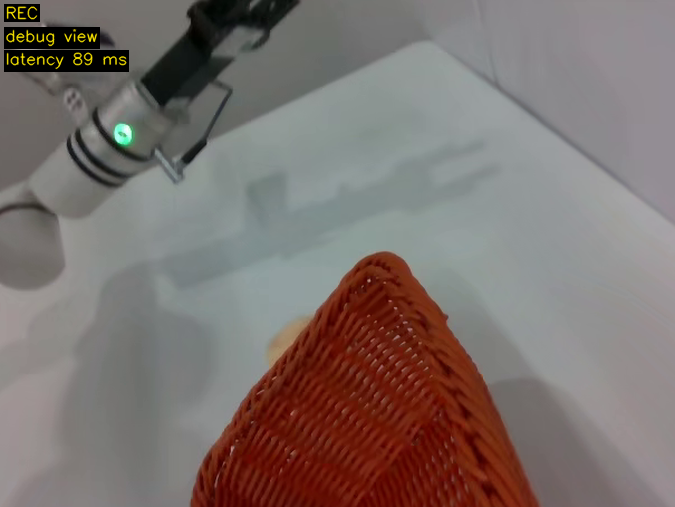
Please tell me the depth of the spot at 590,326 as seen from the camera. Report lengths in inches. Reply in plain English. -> Close to 18.0 in.
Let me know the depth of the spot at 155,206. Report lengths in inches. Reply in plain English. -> Close to 30.6 in.
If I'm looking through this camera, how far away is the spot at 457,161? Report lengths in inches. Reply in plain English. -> It's roughly 25.2 in from the lens.
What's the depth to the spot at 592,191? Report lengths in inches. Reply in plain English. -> Looks like 21.5 in.
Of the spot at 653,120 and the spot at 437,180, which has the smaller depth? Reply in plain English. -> The closer one is the spot at 653,120.
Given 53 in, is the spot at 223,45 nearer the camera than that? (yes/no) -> Yes.
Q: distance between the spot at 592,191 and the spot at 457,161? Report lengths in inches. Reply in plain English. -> It's about 5.4 in.
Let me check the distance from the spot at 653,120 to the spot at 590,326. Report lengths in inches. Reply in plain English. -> Just about 5.7 in.
